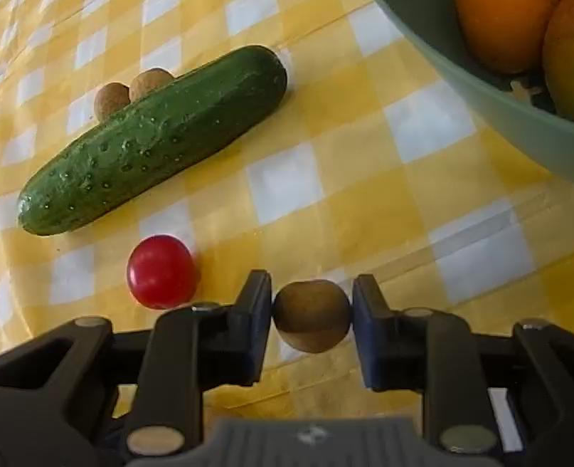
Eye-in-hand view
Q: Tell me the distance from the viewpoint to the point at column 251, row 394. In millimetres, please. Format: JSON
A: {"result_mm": 187}
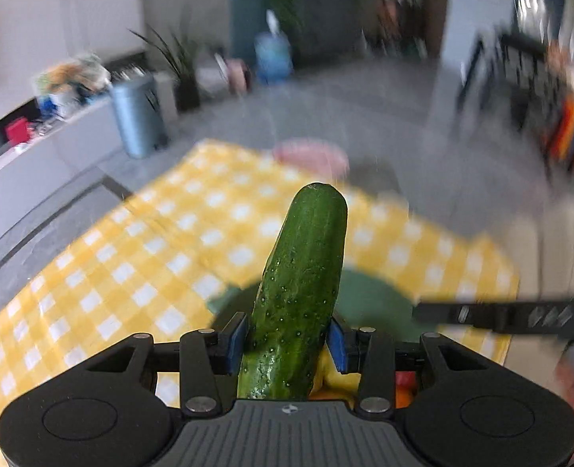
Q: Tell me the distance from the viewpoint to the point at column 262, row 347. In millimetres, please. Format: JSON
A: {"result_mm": 117}
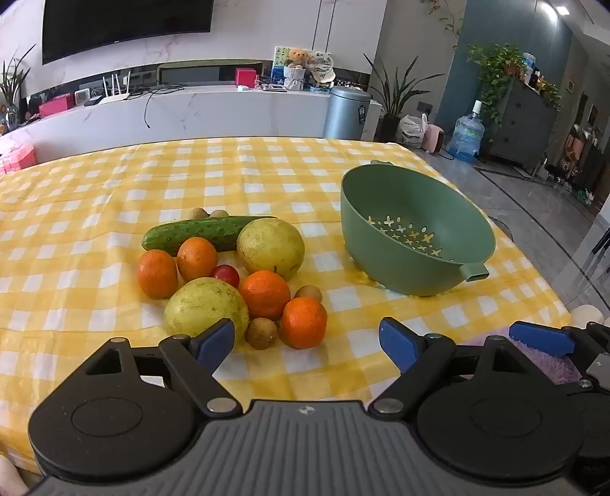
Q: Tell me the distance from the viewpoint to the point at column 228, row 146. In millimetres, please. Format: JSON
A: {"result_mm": 528}
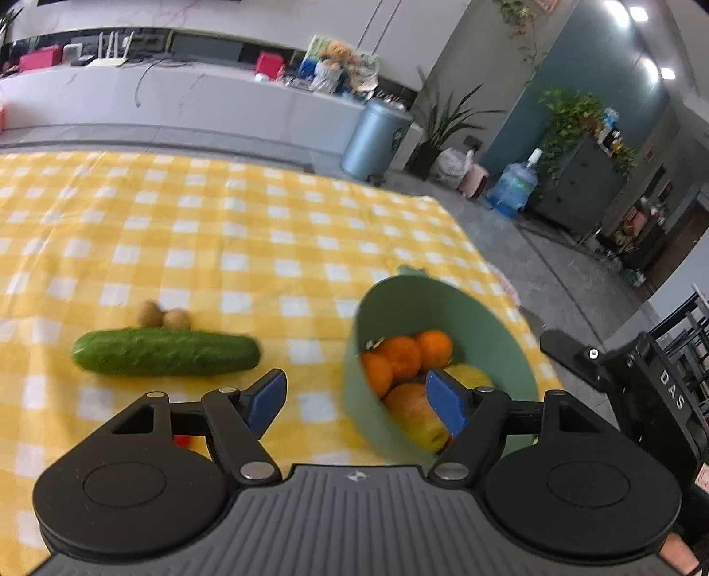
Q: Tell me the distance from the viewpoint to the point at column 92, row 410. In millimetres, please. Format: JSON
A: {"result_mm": 176}
